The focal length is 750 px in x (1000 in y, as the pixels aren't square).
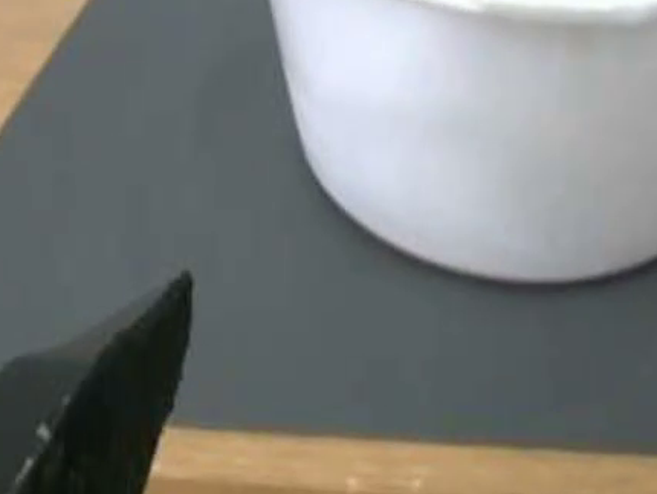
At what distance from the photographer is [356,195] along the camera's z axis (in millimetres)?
274

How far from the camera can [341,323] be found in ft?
0.846

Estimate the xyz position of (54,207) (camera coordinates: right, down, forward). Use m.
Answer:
(-0.107, -0.011, 0.309)

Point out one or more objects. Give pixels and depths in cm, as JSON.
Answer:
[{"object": "bowl", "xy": [541, 75], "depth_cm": 20.9}]

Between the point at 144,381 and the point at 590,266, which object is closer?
the point at 144,381

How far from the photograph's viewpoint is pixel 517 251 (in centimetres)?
25.0

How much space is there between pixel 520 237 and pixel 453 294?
3.1 cm

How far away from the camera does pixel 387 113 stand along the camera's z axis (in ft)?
0.781

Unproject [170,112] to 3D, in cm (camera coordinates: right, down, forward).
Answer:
(-7.0, -4.5, 35.1)

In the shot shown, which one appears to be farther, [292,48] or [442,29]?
[292,48]

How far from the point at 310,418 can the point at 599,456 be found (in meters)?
0.090

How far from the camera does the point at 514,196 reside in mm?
237

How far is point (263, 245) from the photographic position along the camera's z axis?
0.945ft

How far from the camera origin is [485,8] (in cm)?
19.9

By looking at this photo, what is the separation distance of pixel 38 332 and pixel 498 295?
0.158 meters

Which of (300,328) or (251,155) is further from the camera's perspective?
(251,155)

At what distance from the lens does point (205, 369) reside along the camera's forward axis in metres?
0.248

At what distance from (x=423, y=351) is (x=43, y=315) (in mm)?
132
